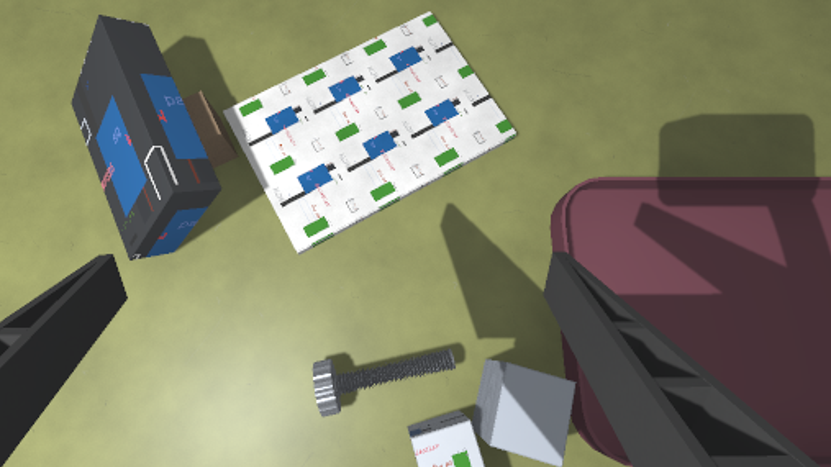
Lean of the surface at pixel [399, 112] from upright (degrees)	90
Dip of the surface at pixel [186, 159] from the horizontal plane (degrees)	45
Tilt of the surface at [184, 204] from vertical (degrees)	0
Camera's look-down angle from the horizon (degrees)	75
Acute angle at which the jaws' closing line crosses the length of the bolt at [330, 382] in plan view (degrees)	12
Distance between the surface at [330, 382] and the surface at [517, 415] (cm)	12
